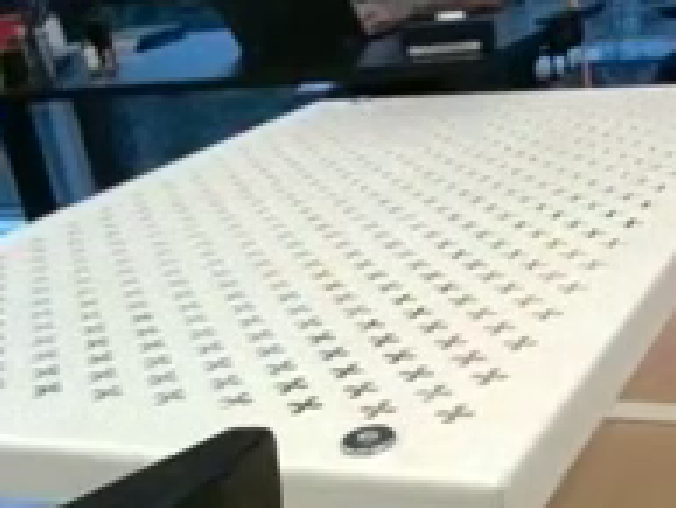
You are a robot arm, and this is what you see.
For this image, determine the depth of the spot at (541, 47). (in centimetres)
Close to 231.9 cm.
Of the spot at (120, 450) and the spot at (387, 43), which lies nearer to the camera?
Pretty sure it's the spot at (120, 450).
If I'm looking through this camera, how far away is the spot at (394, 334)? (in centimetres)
Looks like 25.3 cm.
